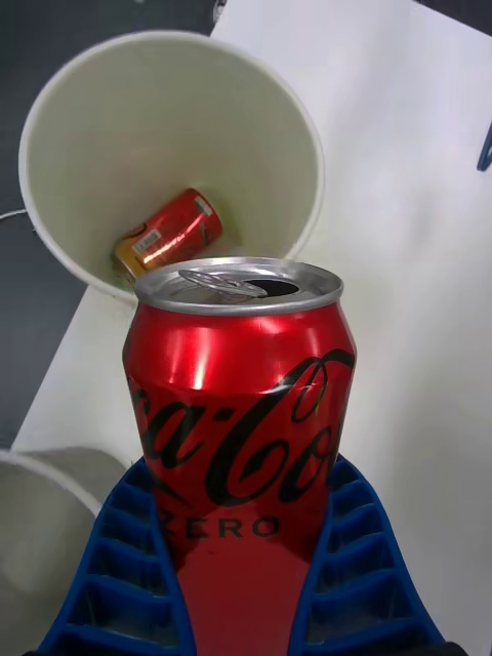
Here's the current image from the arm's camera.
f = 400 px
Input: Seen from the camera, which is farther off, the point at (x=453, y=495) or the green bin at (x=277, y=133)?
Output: My answer is the point at (x=453, y=495).
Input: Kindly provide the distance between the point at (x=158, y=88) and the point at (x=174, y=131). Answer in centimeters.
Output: Around 5.1 cm, point to point.
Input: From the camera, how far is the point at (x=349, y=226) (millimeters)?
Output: 555 mm.
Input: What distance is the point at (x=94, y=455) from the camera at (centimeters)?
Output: Around 45.7 cm.
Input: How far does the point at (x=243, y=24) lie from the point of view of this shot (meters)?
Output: 0.596 m or so.
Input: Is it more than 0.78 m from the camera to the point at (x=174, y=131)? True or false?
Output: False
